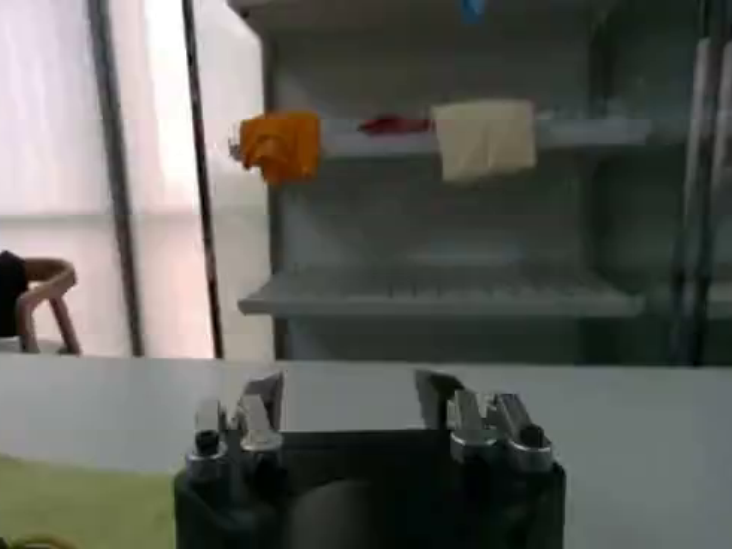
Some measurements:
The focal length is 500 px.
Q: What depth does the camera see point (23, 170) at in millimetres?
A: 1885
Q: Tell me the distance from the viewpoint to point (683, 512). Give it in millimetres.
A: 327
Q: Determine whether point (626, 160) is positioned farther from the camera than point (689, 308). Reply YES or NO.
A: YES
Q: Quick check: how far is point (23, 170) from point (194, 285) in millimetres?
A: 840
